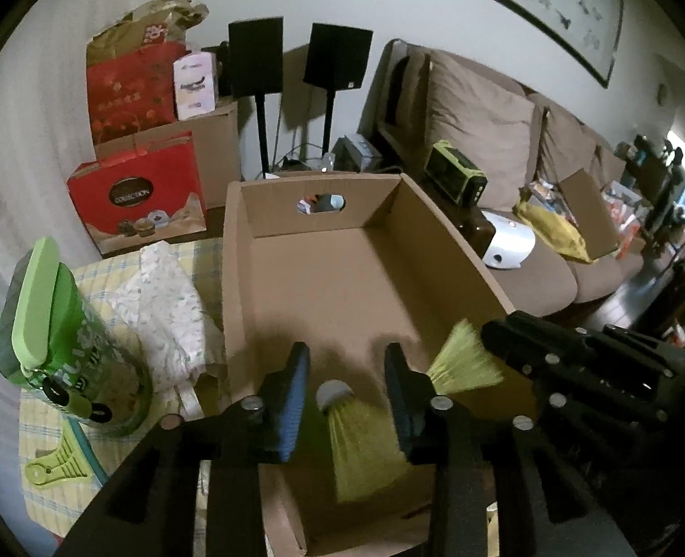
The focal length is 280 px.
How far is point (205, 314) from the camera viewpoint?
238 mm

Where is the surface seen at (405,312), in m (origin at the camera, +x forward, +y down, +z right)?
(0.315, 0.040, 0.073)

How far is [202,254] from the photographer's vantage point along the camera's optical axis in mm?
340

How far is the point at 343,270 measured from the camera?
349mm

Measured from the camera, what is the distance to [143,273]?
0.300 meters

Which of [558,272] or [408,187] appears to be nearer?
[408,187]

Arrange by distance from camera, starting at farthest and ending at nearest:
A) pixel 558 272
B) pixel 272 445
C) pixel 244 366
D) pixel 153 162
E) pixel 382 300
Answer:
pixel 558 272
pixel 153 162
pixel 382 300
pixel 244 366
pixel 272 445

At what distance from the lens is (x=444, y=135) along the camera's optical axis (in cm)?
74.8

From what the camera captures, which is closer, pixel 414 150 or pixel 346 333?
pixel 346 333

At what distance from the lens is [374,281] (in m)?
0.342

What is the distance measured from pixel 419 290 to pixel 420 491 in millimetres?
234

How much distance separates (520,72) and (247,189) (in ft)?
4.748

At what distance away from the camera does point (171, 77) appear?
16.33 inches

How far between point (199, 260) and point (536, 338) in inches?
14.35

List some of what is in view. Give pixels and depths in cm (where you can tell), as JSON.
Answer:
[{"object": "cardboard box", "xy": [348, 278], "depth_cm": 34.0}, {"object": "green clip", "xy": [56, 469]}, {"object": "yellow-green shuttlecock", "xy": [362, 444]}]

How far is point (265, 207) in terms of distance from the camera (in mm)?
333

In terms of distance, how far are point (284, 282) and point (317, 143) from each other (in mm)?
898

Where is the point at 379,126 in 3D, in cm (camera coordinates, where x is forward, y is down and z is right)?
(91.0, -56.1, 13.5)
